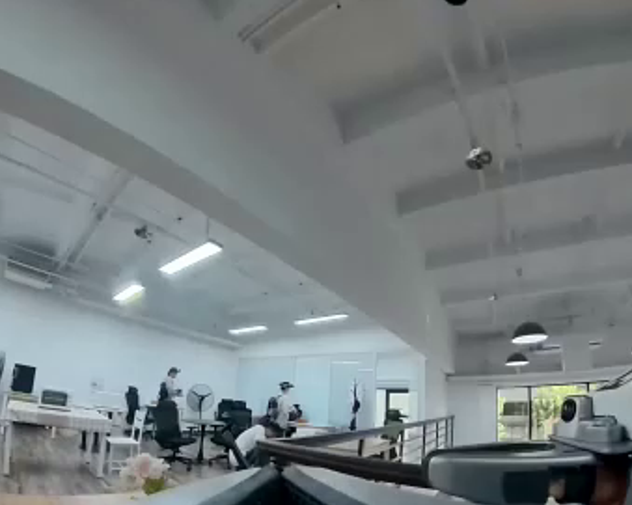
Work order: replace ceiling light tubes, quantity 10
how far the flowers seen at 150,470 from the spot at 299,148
about 1.94 m
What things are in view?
People, office chairs, tables, a fan, lights, a railing, flowers
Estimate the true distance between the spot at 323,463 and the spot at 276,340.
about 4.81 m
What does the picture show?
A bright, white-walled office with a high ceiling, where a few people are among desks and chairs beyond a railing.
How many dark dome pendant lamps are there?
Two
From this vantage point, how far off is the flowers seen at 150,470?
about 0.49 m
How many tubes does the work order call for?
The work order calls for 10 ceiling light tubes.
